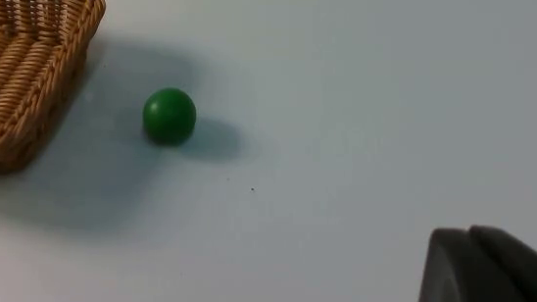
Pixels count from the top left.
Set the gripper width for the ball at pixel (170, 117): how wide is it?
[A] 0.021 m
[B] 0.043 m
B
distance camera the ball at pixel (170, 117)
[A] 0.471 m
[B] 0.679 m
A
